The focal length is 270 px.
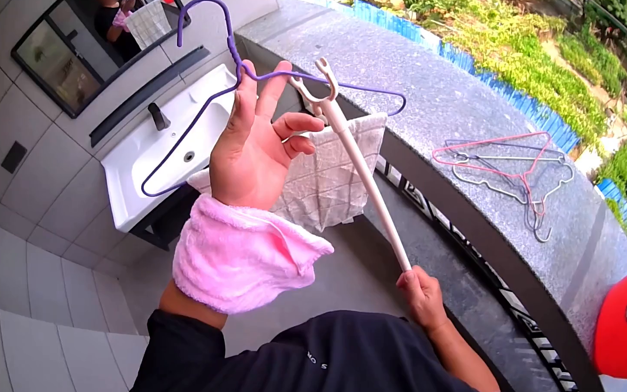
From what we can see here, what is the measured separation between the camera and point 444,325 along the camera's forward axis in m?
0.396

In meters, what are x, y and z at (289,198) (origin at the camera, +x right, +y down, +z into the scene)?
(-0.046, 0.004, 0.518)

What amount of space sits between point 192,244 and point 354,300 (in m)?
1.418

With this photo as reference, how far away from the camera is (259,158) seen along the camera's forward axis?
0.282 meters

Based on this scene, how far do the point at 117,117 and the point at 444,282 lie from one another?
1685mm

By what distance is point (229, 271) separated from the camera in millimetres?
289

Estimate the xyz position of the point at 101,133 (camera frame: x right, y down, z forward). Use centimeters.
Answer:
(-95.8, -29.7, 90.4)

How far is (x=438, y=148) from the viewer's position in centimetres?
60.2

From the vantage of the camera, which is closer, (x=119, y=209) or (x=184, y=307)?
(x=184, y=307)

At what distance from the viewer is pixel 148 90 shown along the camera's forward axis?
95.6 centimetres

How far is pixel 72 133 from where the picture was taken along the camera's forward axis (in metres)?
0.798

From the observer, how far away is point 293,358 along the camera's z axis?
0.247 meters

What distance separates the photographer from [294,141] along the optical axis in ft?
0.934

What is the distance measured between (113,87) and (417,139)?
1188 mm

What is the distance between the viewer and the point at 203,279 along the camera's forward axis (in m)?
0.272

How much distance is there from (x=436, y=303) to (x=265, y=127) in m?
0.398

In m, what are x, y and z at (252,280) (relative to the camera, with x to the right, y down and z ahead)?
(-0.078, 0.110, 0.327)

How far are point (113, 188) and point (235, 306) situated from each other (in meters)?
1.059

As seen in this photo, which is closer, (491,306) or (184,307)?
(184,307)

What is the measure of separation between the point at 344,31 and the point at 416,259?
104.9 centimetres
